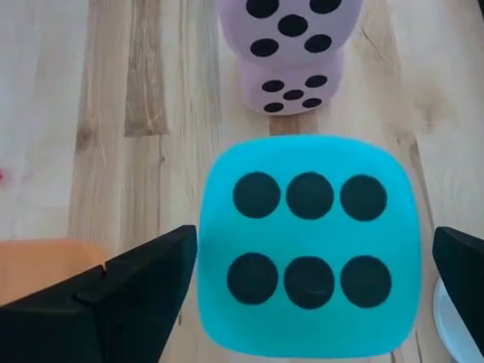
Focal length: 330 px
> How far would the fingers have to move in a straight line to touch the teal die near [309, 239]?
5 millimeters
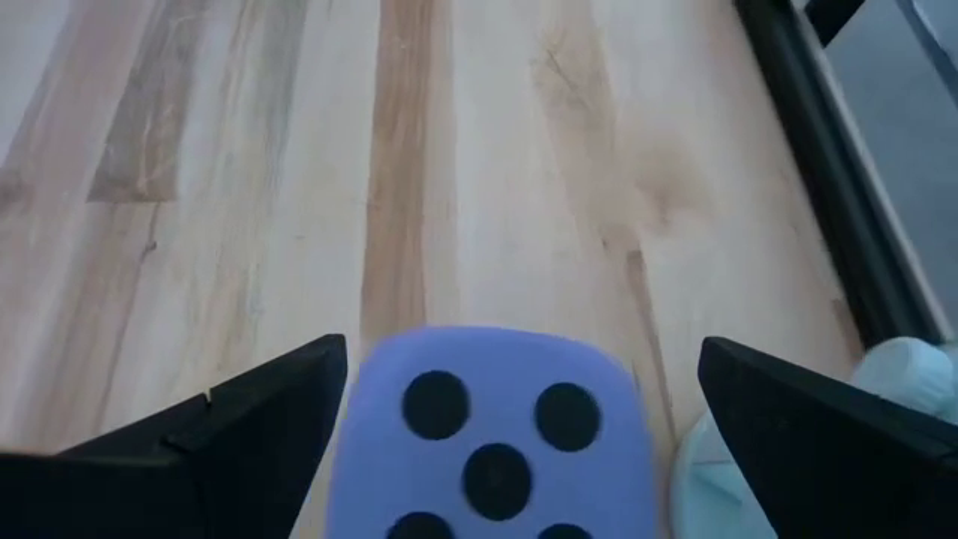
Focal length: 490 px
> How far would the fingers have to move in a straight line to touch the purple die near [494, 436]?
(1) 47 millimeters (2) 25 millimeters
2
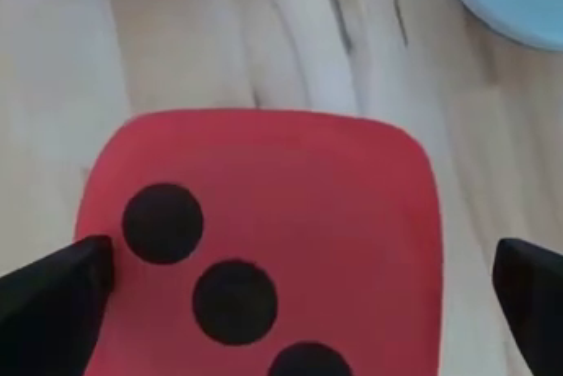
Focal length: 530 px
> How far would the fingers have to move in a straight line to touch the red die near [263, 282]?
10 millimeters
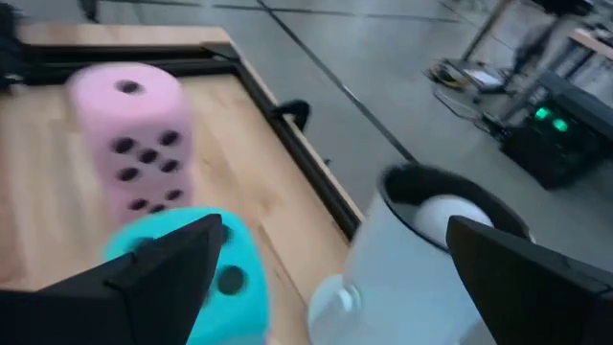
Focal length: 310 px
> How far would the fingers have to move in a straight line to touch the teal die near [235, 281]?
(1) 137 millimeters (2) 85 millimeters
2
